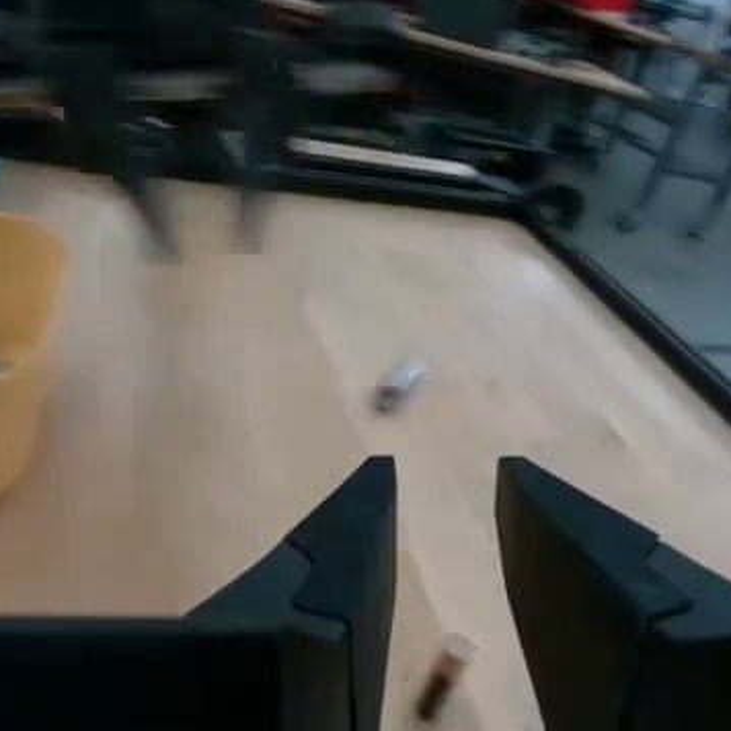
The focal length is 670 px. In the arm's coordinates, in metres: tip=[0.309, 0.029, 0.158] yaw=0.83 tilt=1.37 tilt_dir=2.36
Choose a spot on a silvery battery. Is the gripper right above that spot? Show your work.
Silvery battery: at (397, 378)
Going straight down, the gripper lands: below the image
Offset right in the image ≈ 0.027 m
Offset up in the image ≈ 0.258 m
Image right, in the arm's axes = (cos(yaw), sin(yaw)) = (cos(0.83), sin(0.83)) = (0.675, 0.738)
Image up, in the arm's axes = (-sin(yaw), cos(yaw)) = (-0.738, 0.675)
Move = offset right × image right + offset up × image up = 0.027 × (0.675, 0.738) + 0.258 × (-0.738, 0.675) = (-0.172, 0.194) m
Goal = tip + move = (0.309, 0.029) + (-0.172, 0.194) = (0.137, 0.223) m
Distance to move = √((-0.172)² + 0.194²) = 0.259 m
Lined up (within 0.02 m)? 0.259 ≥ 0.02, so no
